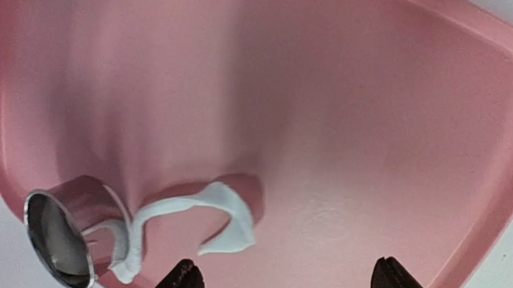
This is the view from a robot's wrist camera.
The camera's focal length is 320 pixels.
Would you need to slide right to line up with the pink tray at (187, 45)? (Y/N)
N.
The pink tray at (187, 45) is how far from the camera (centimeters)? A rough figure will do. Write numbers in words.
Thirteen centimetres.
Please report the up or down distance, in the wrist camera image, between the gripper's pointing line and the pink tray at (187, 45). Answer in centimeters. A rough figure will do. Write numbers in words.
Six centimetres up.
